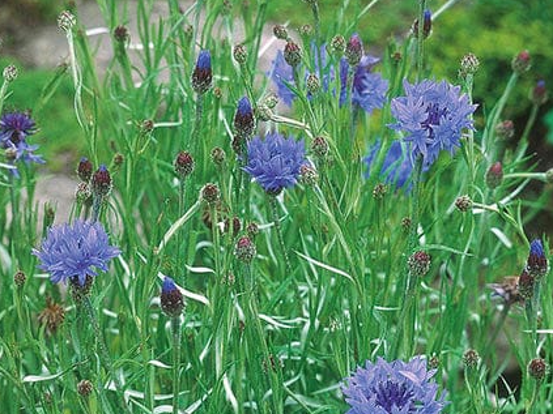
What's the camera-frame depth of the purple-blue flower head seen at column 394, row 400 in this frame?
78.0 cm.

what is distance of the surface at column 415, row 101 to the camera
81.6 cm.

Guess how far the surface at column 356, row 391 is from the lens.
78.5 cm.

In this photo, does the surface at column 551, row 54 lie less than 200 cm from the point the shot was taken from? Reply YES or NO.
YES.

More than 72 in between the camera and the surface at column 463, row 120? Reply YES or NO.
NO.

